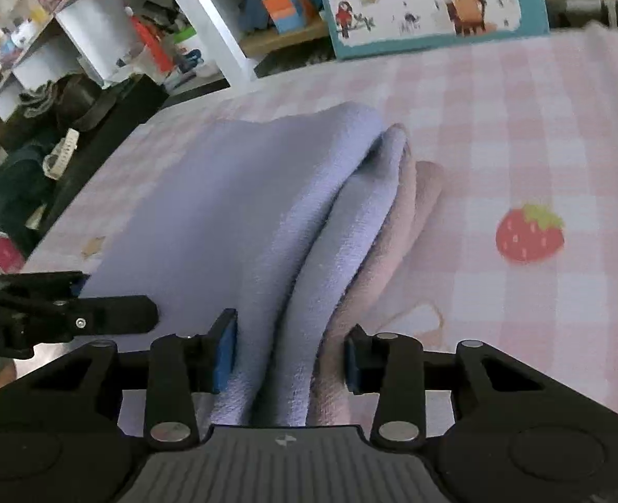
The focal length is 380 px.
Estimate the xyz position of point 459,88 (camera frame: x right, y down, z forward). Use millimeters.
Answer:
(129, -135, 290)

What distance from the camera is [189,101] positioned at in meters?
0.59

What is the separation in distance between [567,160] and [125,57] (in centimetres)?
89.0

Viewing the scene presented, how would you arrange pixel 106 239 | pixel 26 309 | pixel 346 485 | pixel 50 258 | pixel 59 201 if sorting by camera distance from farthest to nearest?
pixel 59 201, pixel 50 258, pixel 106 239, pixel 26 309, pixel 346 485

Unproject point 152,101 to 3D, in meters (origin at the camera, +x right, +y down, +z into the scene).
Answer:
(-0.289, -0.276, 0.641)

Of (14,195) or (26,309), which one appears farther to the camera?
(14,195)

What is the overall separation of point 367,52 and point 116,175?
38.2 cm

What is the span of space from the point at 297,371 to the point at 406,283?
0.11m

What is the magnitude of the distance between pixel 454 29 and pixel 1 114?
1.53 meters

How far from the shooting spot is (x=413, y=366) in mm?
81

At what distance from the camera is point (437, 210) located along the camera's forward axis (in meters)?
0.22

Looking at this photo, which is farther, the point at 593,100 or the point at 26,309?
the point at 593,100

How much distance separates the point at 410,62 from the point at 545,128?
18.1 centimetres

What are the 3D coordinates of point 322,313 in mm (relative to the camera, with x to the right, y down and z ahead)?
(4, 18, 111)

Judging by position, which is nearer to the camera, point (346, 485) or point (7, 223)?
point (346, 485)

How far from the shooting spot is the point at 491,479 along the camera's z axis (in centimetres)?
4.6

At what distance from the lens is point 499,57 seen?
292mm

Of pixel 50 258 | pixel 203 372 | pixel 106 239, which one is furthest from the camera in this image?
pixel 50 258

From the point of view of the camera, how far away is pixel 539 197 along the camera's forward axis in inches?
7.49

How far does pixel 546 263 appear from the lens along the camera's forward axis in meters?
0.17

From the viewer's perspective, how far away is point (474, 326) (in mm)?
165

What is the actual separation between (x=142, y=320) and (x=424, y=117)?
245 mm

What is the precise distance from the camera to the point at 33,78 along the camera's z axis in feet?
2.84
